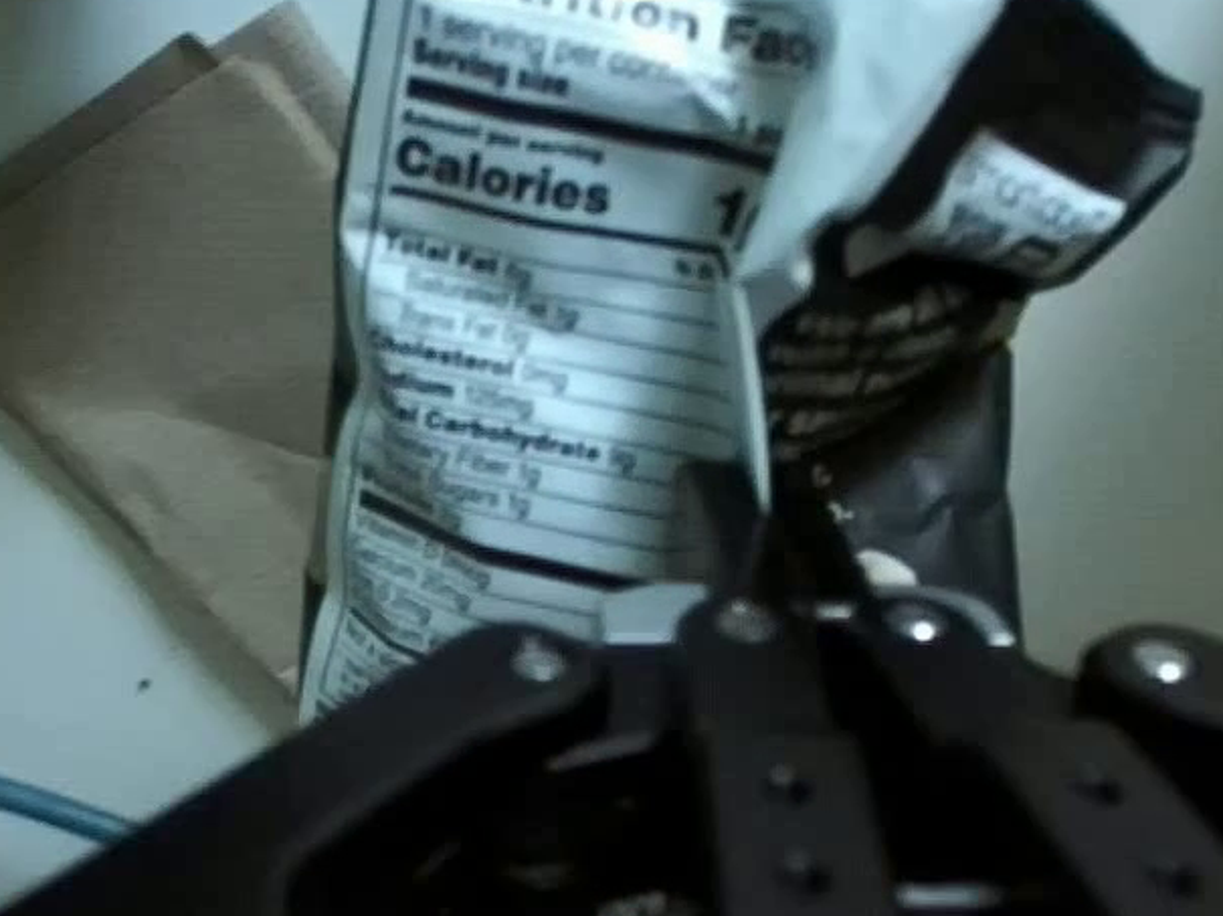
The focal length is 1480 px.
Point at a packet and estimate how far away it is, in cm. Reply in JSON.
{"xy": [761, 110], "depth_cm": 14.6}
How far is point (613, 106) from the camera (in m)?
0.15
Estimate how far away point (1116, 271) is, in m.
0.35
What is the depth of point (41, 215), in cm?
33.5
